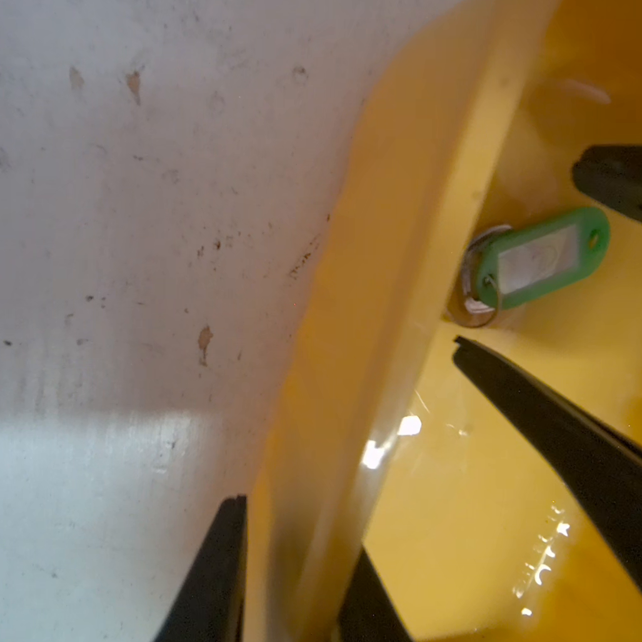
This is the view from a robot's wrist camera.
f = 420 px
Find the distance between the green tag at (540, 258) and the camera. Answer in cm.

Depth: 12.2 centimeters.

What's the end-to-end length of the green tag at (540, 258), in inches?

It comes to about 1.7 inches.

